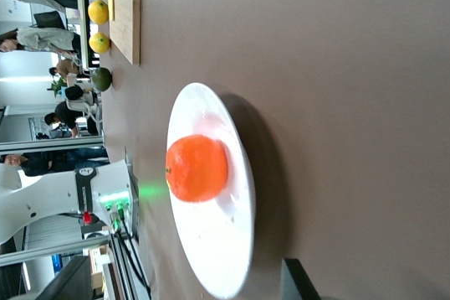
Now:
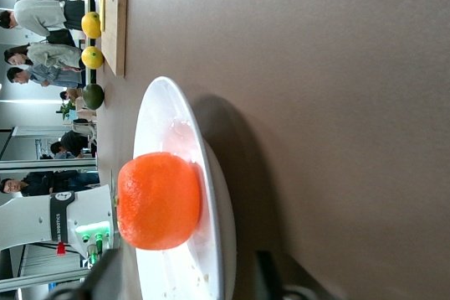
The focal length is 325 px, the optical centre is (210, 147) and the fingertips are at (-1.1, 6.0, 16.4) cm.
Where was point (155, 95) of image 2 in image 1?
[190, 93]
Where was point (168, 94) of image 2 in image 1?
[202, 94]
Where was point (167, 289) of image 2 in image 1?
[201, 232]
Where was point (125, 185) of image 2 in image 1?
[176, 159]
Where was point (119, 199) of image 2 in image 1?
[170, 168]
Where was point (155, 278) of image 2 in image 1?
[191, 225]
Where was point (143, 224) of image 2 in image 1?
[190, 185]
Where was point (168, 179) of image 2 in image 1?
[206, 154]
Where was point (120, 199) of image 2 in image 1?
[171, 168]
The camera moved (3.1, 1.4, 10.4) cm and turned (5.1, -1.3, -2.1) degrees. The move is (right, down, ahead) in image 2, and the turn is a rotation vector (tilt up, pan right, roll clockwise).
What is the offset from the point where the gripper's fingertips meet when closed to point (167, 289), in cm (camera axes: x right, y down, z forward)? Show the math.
Match in image 1: (201, 232)
Lens distortion: small
Corrected for the turn = (201, 232) rotated by (-5.1, 1.3, 2.1) degrees = (204, 263)
Shift in x = 204 - 167 = 37 px
Pixels from centre = 204 - 210 = -6 px
Depth = (focal length · move right - pixels from centre · move ahead) / shift = (325 · 3.1 - (-6) · 10.4) / 37 = (1007.5 - (-62.4)) / 37 = 1069.9 / 37 = 28.9 cm
Right of the camera = (x - centre x) · depth / focal length = (167 - 210) · 28.9 / 325 = -3.8 cm
Down from the camera = (y - centre y) · depth / focal length = (289 - 147) · 28.9 / 325 = 12.6 cm
Offset = (right, down, depth) - fingertips = (-3.8, 12.6, 28.9) - (-1.1, 6.0, 16.4) = (-2.7, 6.6, 12.5) cm
Between the fingers? no
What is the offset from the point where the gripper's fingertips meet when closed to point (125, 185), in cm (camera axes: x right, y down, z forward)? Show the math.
Match in image 1: (176, 159)
Lens distortion: small
Corrected for the turn = (176, 159) rotated by (-5.1, 1.3, 2.1) degrees = (182, 187)
Shift in x = 182 - 125 = 57 px
Pixels from centre = 182 - 210 = -28 px
Depth = (focal length · move right - pixels from centre · move ahead) / shift = (325 · 3.1 - (-28) · 10.4) / 57 = (1007.5 - (-291.2)) / 57 = 1298.7 / 57 = 22.8 cm
Right of the camera = (x - centre x) · depth / focal length = (125 - 210) · 22.8 / 325 = -6.0 cm
Down from the camera = (y - centre y) · depth / focal length = (185 - 147) · 22.8 / 325 = 2.7 cm
Offset = (right, down, depth) - fingertips = (-6.0, 2.7, 22.8) - (-1.1, 6.0, 16.4) = (-4.9, -3.3, 6.4) cm
Between the fingers? no
